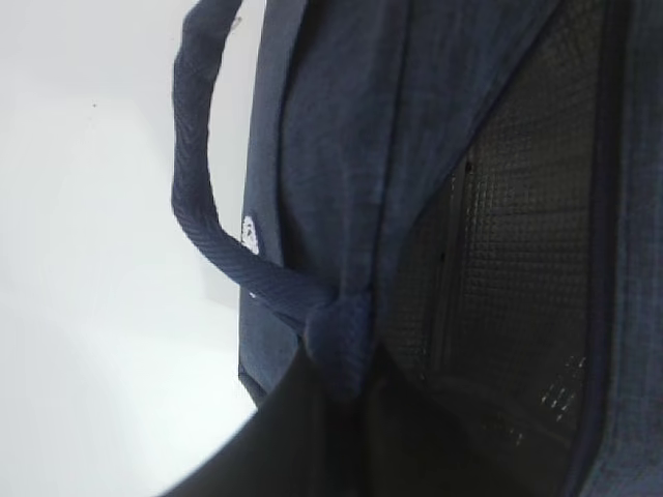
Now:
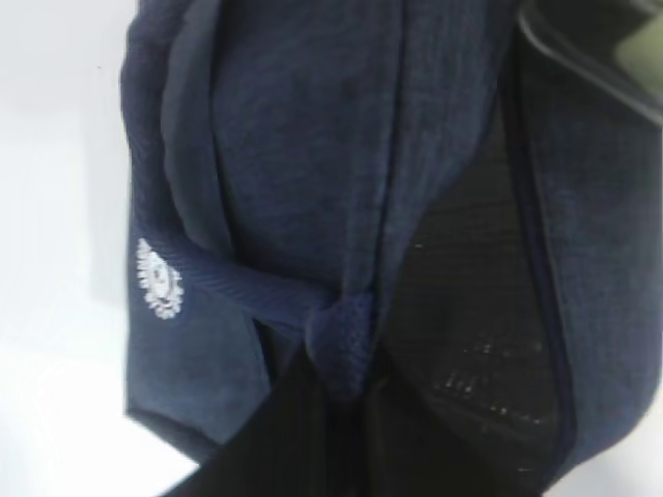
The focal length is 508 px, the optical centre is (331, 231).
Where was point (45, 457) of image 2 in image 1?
[159, 411]
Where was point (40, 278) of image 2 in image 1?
[164, 240]
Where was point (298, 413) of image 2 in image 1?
on the gripper
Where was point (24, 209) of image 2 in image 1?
[151, 174]
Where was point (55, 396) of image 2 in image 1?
[172, 354]
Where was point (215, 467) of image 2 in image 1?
on the gripper
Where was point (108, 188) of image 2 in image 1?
[229, 158]
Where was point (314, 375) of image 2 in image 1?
on the gripper
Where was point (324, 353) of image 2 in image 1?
on the gripper
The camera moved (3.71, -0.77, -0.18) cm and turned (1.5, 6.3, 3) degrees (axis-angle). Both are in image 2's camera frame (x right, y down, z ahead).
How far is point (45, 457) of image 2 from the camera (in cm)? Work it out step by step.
Same point in image 1: (159, 411)
Lens distortion: small
Corrected for the turn = (159, 411) rotated by (-1.5, -6.3, -3) degrees = (103, 445)
Shift in x = 103 - 45 = 58 px
Pixels from centre = 103 - 331 = -228 px
Depth = (focal length * move right - pixels from centre * move ahead) / shift = (508 * 3.71 - (-228) * (-0.18)) / 58 = (1884.68 - 41.04) / 58 = 1843.64 / 58 = 31.8 cm
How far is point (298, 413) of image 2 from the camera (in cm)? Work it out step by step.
Same point in image 1: it moves with the camera, so can't triangulate
Estimated depth: about 8.2 cm
